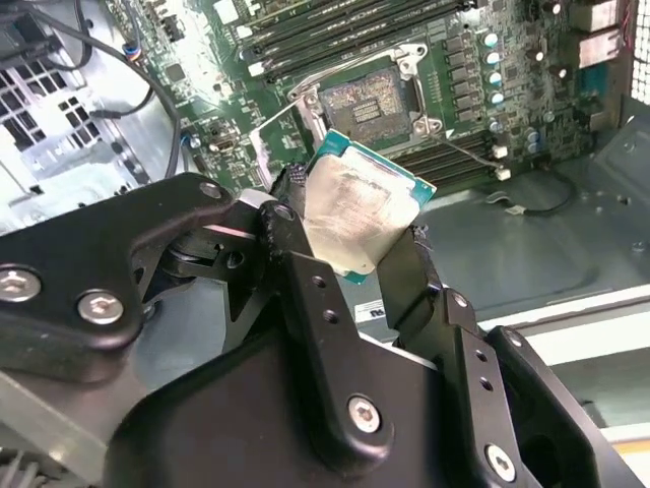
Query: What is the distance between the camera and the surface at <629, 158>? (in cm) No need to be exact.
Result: 24 cm
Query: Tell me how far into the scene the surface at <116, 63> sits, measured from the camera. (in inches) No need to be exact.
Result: 12 in
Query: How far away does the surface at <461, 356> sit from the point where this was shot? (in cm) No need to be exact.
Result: 9 cm
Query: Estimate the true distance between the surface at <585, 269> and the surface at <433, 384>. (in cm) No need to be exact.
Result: 20 cm
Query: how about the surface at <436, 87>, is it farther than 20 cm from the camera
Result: yes
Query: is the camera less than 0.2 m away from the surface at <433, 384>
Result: yes
